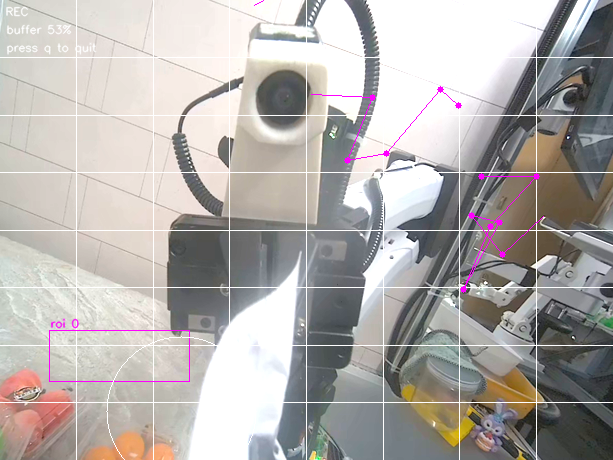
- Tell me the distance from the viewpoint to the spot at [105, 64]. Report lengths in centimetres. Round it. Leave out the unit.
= 63
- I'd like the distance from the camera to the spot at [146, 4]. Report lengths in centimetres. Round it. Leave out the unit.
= 61
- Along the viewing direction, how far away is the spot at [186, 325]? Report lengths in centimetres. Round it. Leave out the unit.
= 17
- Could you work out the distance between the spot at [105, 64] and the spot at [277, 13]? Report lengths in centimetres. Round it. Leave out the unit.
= 33
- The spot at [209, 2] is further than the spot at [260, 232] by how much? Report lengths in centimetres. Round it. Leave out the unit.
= 48
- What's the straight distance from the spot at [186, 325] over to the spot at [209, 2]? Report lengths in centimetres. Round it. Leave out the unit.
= 63
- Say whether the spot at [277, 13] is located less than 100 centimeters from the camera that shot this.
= yes
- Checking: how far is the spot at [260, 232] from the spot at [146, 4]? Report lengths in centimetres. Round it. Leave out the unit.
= 66
